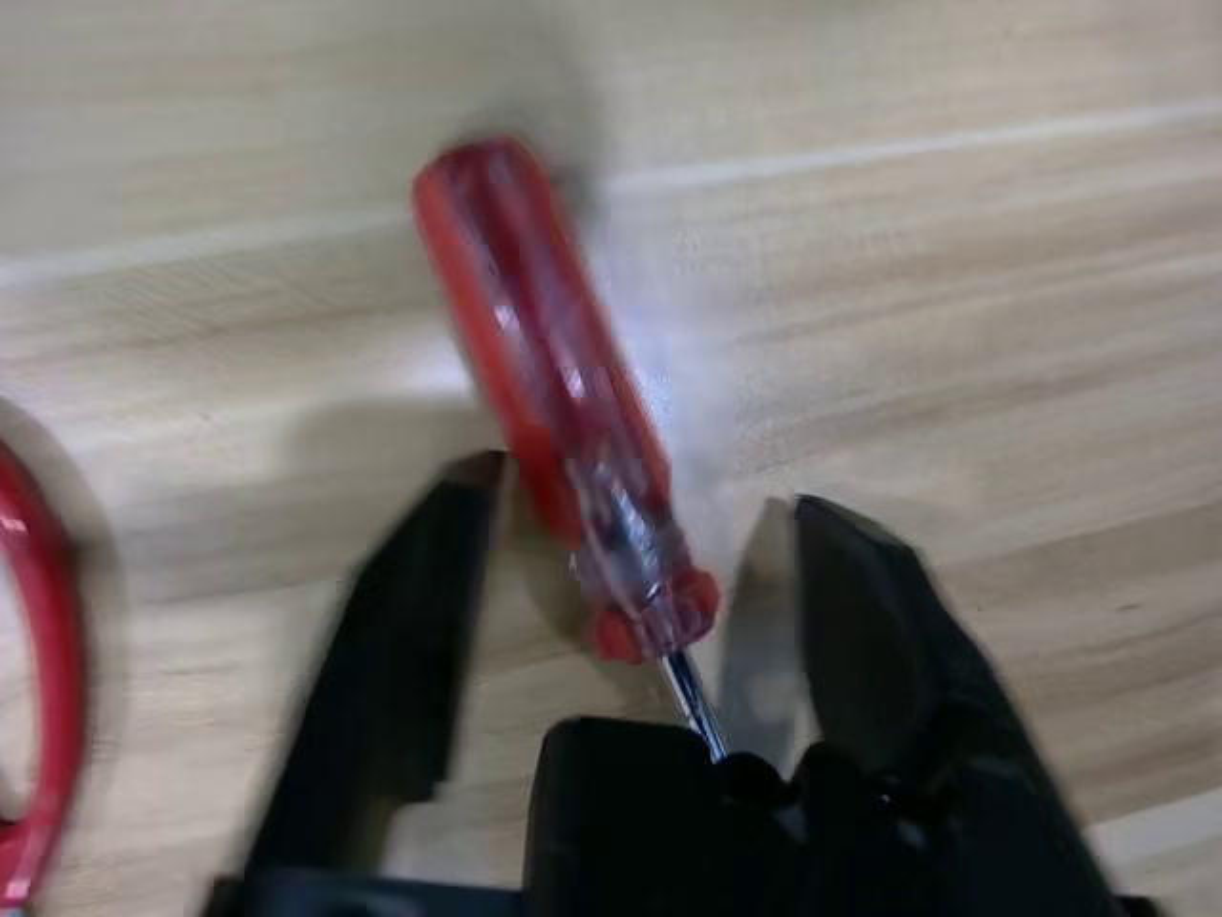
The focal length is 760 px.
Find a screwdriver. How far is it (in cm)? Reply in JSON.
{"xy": [554, 362], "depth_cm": 10.8}
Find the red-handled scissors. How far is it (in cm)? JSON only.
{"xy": [54, 671], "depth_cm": 11.9}
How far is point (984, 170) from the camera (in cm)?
14.2
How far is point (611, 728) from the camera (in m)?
0.065
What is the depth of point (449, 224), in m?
0.107
